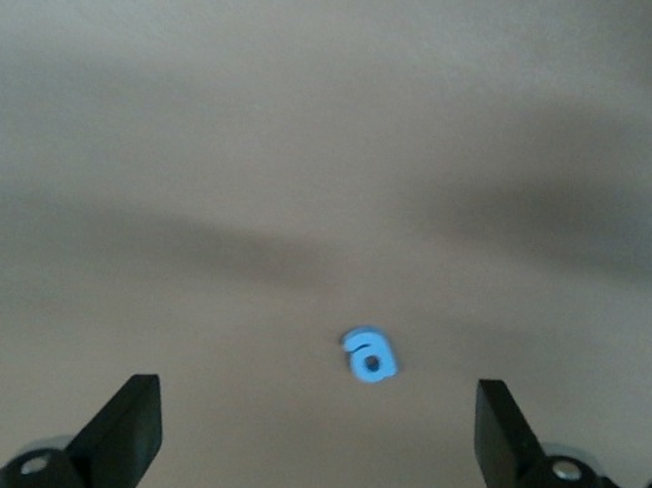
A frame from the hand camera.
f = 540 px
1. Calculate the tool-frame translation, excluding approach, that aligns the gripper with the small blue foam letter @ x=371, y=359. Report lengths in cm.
2.1 centimeters right / 4.2 centimeters down
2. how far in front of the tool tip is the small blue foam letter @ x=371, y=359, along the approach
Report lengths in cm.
14.6 centimeters
